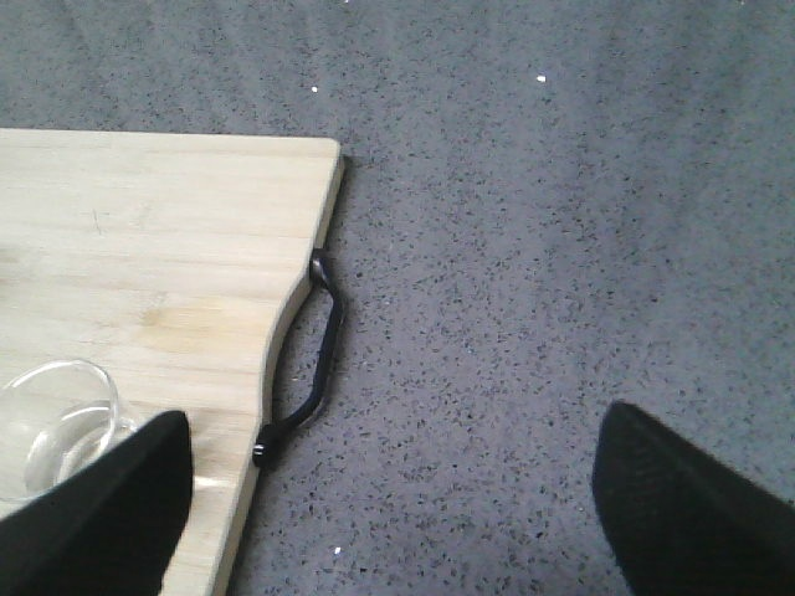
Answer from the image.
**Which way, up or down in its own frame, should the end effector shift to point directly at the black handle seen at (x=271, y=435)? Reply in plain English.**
To aim directly at the black handle seen at (x=271, y=435), the end effector must shift, in its own frame, down.

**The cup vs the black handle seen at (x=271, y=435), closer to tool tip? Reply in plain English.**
The hand is nearer to either the cup or the black handle seen at (x=271, y=435), and that one is the black handle.

